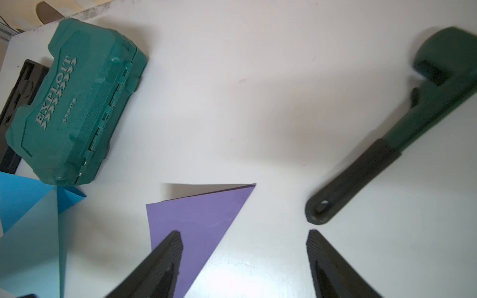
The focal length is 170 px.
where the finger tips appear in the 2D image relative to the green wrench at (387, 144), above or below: Below
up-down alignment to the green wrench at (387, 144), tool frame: 1.5 cm up
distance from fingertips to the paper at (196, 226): 14.3 cm
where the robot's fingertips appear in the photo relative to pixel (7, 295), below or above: Above
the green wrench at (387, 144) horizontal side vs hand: Right
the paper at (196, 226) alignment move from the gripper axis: 5.7 cm left, 9.6 cm down
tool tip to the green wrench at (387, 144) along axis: 9.1 cm
